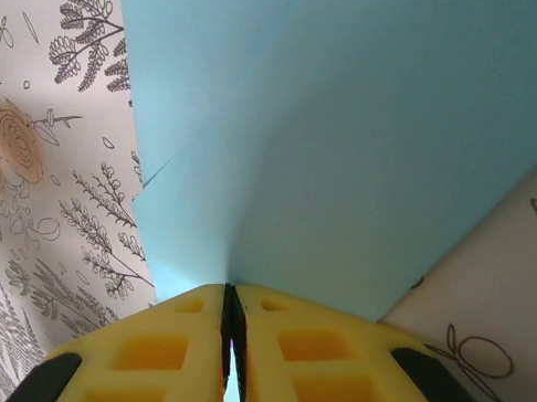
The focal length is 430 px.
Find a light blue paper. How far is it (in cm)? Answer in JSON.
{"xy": [412, 87], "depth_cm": 5.5}
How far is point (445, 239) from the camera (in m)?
0.06
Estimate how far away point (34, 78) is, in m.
0.12
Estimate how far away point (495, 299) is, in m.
0.06
